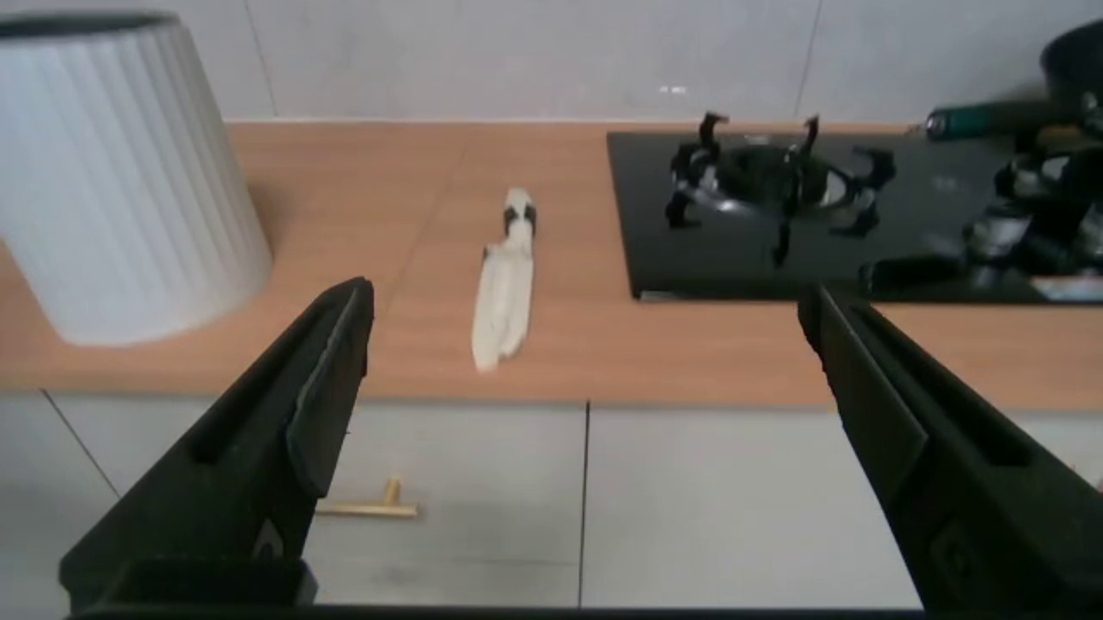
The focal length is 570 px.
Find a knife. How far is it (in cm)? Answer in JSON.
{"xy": [504, 302], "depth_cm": 41.3}
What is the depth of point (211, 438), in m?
0.08
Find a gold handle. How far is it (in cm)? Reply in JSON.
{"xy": [374, 510], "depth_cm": 47.9}
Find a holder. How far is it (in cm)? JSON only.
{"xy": [121, 164], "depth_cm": 35.3}
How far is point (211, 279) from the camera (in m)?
0.42
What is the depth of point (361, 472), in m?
0.48
